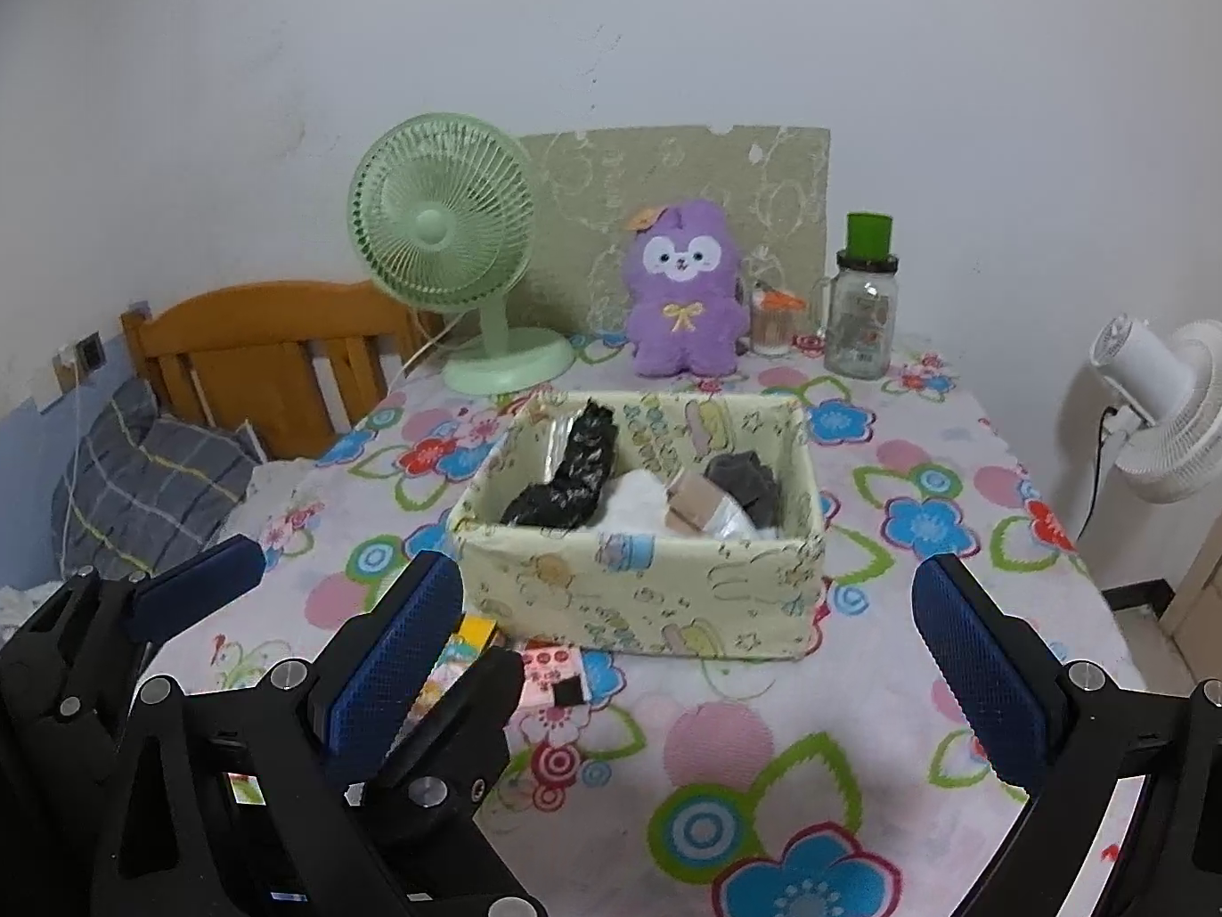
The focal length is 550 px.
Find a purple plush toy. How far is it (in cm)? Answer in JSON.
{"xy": [688, 319], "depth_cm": 60.8}
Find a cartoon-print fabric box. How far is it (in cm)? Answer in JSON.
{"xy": [613, 593], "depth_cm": 26.8}
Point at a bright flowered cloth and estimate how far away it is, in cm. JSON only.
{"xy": [821, 802], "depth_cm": 21.2}
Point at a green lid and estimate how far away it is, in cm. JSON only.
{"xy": [870, 231], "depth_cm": 54.6}
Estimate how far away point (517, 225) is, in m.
0.51
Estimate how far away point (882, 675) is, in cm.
27.7
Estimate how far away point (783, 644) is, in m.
0.28
